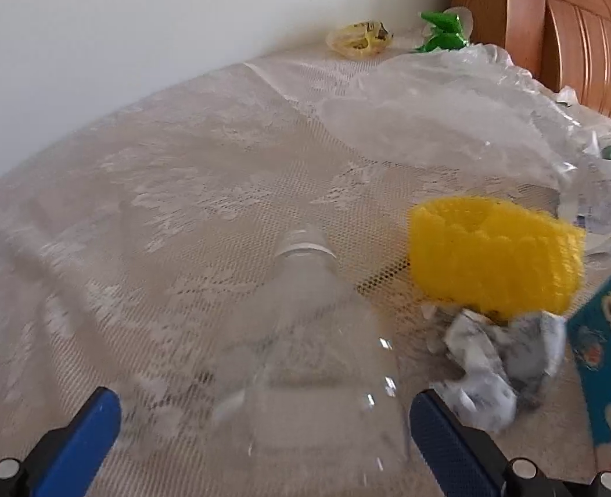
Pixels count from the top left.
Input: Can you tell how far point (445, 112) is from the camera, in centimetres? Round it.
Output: Point (445, 112) sits about 18 cm away.
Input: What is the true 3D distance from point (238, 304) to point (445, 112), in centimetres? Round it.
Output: Around 15 cm.
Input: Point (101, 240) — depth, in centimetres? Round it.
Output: Roughly 20 cm from the viewpoint.
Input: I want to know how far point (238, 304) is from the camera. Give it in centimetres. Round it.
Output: Maybe 17 cm.
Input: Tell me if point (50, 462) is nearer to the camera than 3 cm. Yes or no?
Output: no
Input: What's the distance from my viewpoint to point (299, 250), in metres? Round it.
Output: Roughly 0.19 m.
